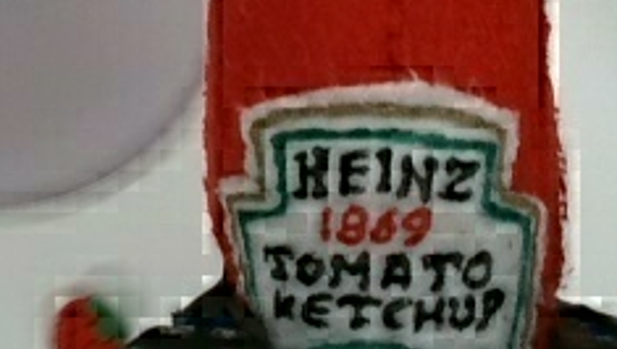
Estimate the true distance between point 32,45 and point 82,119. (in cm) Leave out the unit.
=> 4.6
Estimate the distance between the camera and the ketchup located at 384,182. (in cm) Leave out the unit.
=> 12.8
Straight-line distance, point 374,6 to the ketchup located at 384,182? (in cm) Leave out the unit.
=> 2.7
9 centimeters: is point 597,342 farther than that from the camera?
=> yes
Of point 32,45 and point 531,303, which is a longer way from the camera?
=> point 32,45
